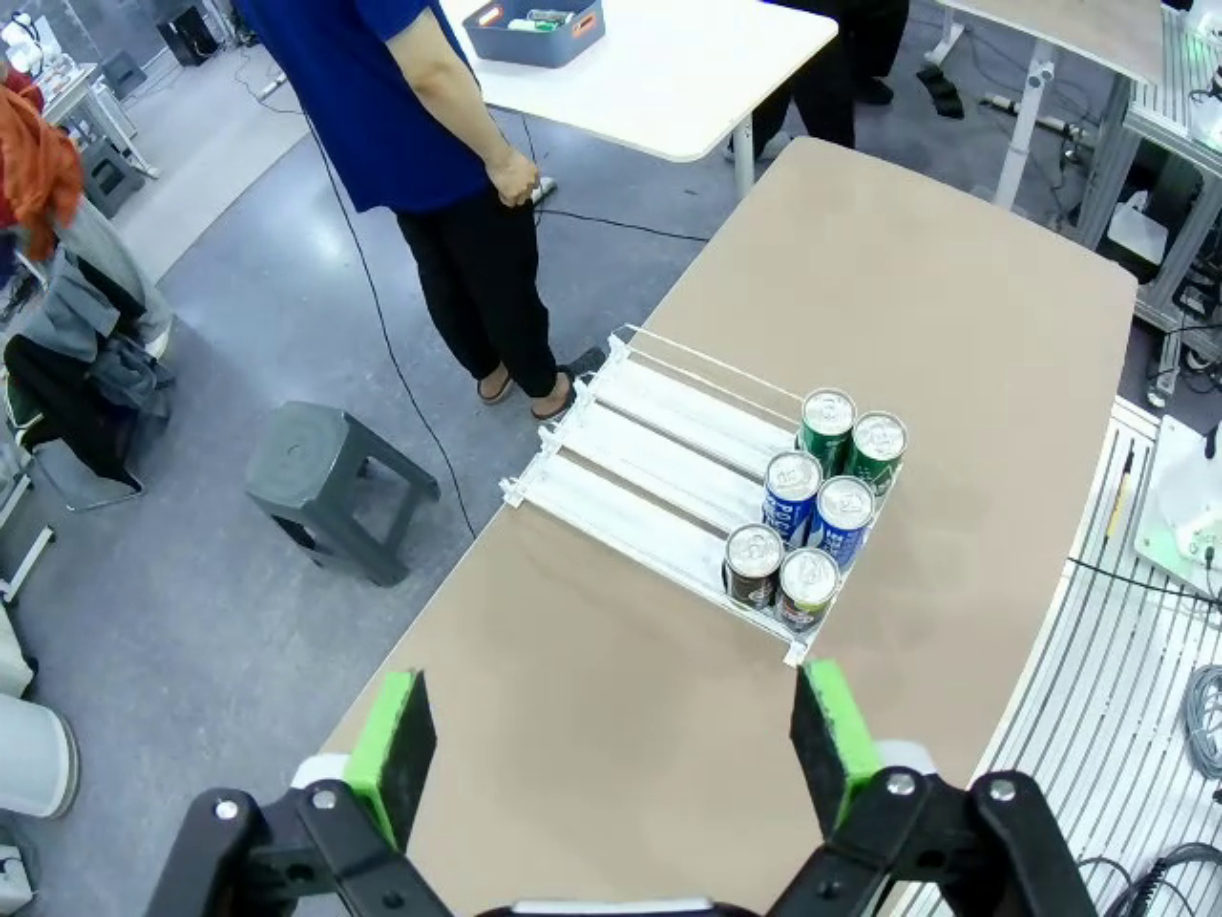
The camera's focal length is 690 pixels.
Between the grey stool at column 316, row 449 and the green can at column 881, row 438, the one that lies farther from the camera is the grey stool.
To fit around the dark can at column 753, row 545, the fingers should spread 1.8 inches.
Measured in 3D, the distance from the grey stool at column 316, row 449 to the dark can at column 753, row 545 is 47.1 inches.
